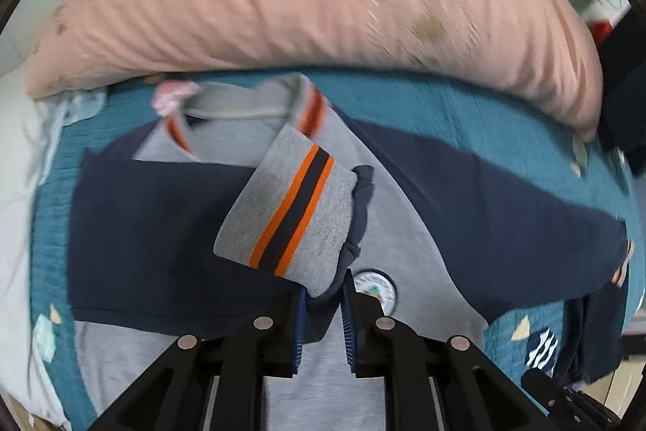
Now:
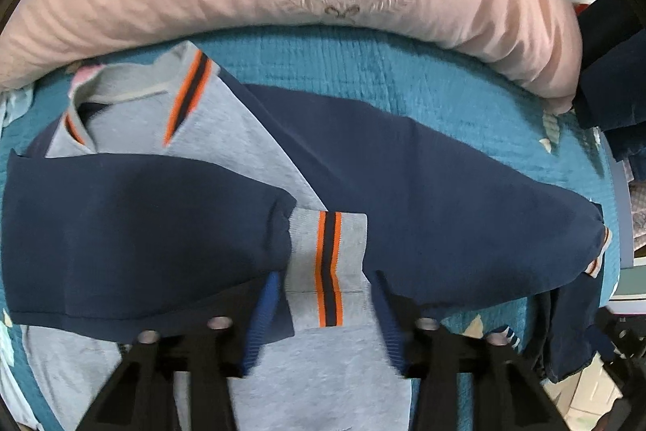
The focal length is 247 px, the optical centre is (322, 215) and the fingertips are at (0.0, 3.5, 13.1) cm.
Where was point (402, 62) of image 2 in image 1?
[463, 104]
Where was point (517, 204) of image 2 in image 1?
[553, 222]
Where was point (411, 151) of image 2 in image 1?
[475, 178]
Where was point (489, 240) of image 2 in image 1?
[533, 251]
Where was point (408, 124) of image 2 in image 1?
[472, 156]
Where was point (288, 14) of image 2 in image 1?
[381, 60]
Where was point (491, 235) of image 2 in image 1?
[534, 246]
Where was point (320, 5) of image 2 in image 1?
[406, 54]
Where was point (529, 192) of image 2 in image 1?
[563, 211]
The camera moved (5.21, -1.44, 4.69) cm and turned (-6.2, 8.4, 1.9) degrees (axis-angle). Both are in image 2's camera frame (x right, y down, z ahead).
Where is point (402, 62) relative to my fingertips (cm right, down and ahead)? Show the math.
In image 1: (463, 104)
Lens distortion: too large to triangulate
Estimated depth ≈ 21.4 cm
Right of the camera ≈ 8.5 cm
Down from the camera ≈ -16.1 cm
Offset = (right, down, depth) - fingertips = (8.5, -16.1, 21.4) - (0.0, 3.5, 13.1) = (8.5, -19.6, 8.3) cm
Between the fingers? no
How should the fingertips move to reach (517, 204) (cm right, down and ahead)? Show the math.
In image 1: (553, 222)
Lens distortion: too large to triangulate
Estimated depth ≈ 20.4 cm
Right of the camera ≈ 21.0 cm
Down from the camera ≈ -1.2 cm
Offset = (right, down, depth) - fingertips = (21.0, -1.2, 20.4) - (0.0, 3.5, 13.1) = (21.0, -4.7, 7.3) cm
Between the fingers? no
